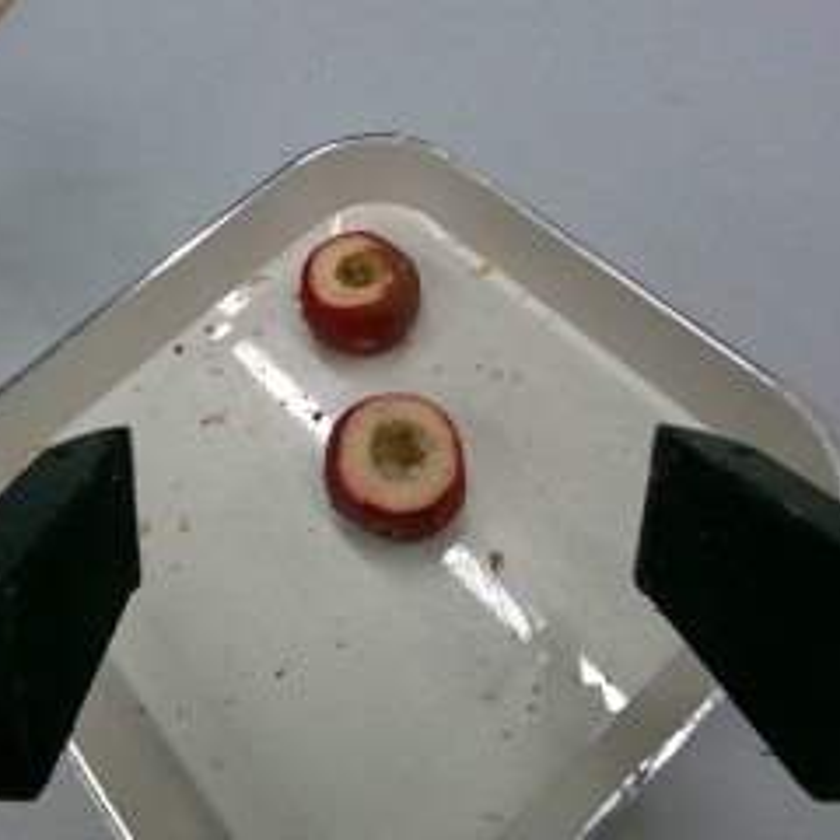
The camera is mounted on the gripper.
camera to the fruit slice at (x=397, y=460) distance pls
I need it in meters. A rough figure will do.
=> 0.16 meters.
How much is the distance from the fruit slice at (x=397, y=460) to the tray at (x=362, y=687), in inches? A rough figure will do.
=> 2 inches.
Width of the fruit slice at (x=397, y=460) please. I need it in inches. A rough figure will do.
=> 1 inch.
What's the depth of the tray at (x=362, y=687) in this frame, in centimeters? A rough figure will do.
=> 15 centimeters.
